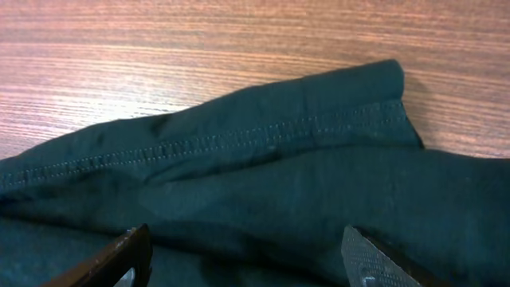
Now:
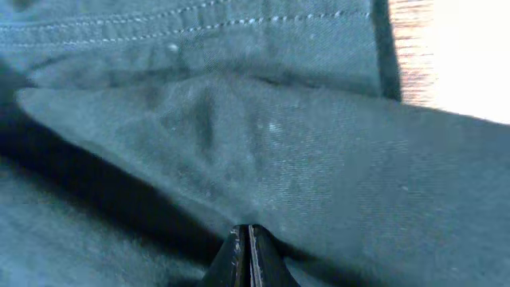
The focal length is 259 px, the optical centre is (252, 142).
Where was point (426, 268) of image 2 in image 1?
out of view
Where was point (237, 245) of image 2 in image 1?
on the gripper
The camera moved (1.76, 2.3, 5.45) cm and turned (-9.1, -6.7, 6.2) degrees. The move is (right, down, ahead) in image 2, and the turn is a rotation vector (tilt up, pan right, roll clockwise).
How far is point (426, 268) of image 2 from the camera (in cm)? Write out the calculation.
In image 1: out of view, so can't triangulate
Depth ≈ 8.8 cm
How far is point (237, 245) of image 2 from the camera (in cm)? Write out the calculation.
In image 1: it moves with the camera, so can't triangulate
Depth ≈ 7.5 cm
